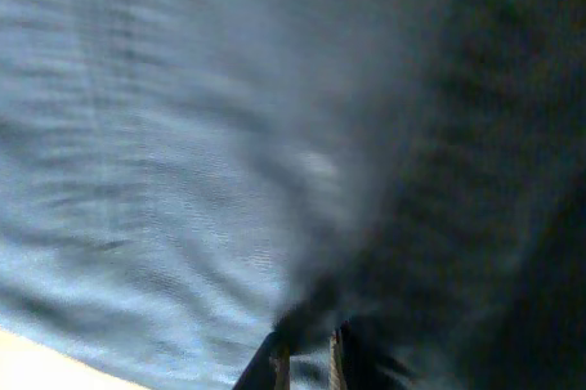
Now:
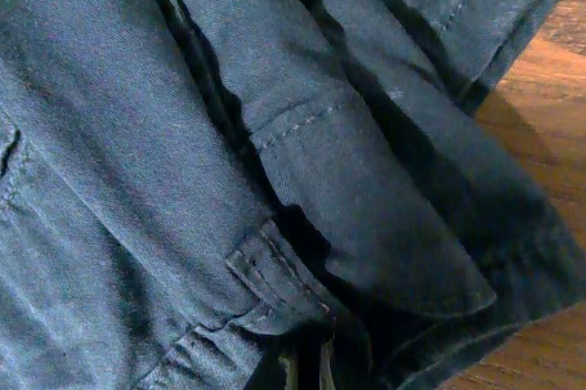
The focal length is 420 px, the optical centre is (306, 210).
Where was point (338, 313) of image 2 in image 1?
moved
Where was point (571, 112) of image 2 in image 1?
out of view
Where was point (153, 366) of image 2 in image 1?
out of view
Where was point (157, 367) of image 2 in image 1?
out of view
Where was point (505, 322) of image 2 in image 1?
moved
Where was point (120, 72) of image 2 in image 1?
out of view
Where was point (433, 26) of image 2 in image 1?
out of view
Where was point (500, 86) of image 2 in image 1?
out of view
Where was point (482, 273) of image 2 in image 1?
moved
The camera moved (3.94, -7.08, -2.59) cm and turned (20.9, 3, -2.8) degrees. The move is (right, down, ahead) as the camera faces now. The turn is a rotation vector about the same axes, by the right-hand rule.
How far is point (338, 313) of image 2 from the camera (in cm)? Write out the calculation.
Same point in image 1: it moved, so can't triangulate
Depth ≈ 9.6 cm
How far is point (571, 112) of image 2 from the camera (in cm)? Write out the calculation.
Same point in image 1: out of view, so can't triangulate
Depth ≈ 8.0 cm
